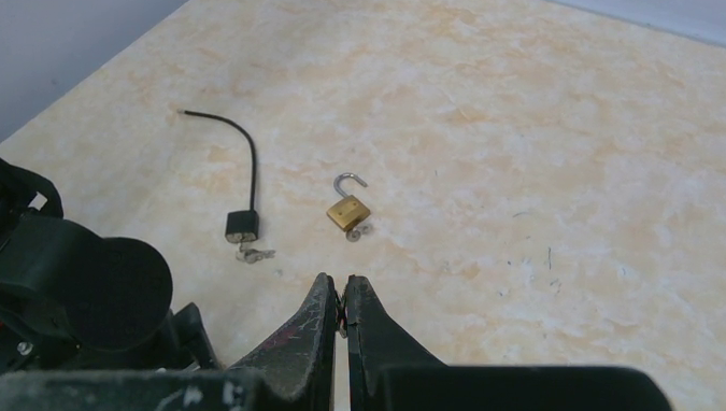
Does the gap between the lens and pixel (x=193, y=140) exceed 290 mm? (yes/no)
yes
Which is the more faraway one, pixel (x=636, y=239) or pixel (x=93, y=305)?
pixel (x=636, y=239)
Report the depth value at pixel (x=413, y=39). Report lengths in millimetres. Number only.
668
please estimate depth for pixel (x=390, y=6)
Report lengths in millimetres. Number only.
719
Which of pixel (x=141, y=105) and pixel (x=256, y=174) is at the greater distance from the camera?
pixel (x=141, y=105)
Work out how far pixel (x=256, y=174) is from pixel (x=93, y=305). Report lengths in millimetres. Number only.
361
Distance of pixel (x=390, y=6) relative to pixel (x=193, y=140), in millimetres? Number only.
360
